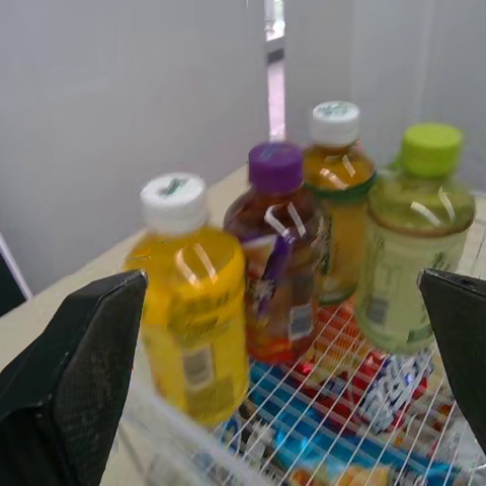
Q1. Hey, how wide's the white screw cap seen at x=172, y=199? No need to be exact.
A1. 3 cm

